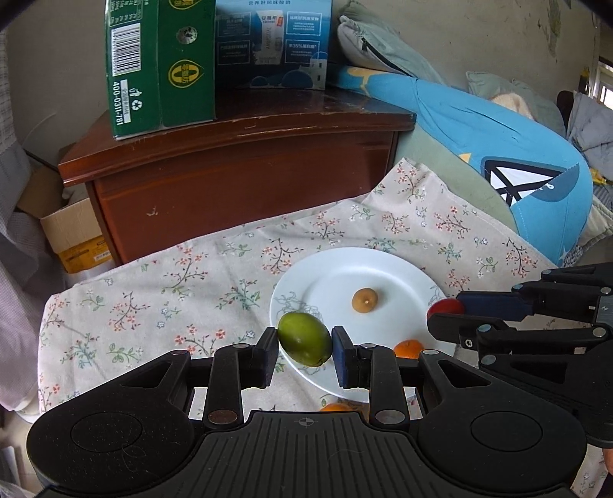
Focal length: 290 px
Q: Filling the blank in 'the green fruit near x=304, y=338 is to the ___ of the red fruit near x=446, y=307', which word makes it true, left or right?
A: left
Q: With pixel x growing to the right, is the x of the red fruit near x=446, y=307 minus the x of the green fruit near x=304, y=338 positive or negative?
A: positive
